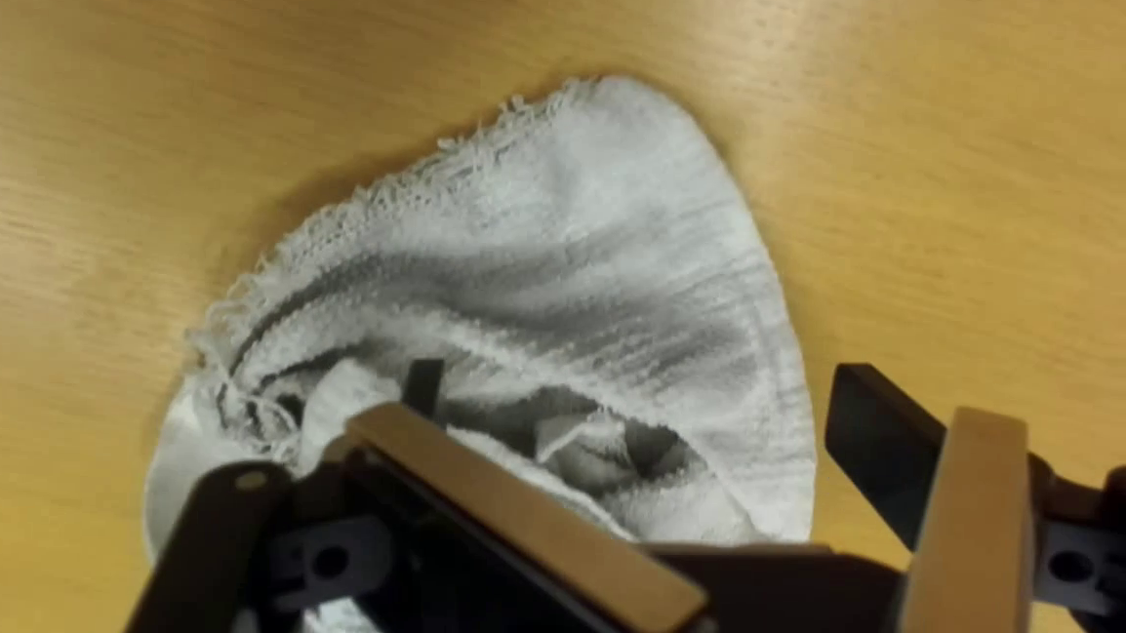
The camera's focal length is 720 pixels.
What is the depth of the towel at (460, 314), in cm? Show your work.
Physical span ≈ 16.6 cm
Opposite edges: (207, 318), (784, 309)
Span in pixels = √((784 − 207)² + (318 − 309)²) = 577 px
Depth = focal length × physical span / span in pixels = 720 × 16.6 / 577 = 20.7 cm
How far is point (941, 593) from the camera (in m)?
0.076
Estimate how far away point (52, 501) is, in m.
0.263
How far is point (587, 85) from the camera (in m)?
0.190
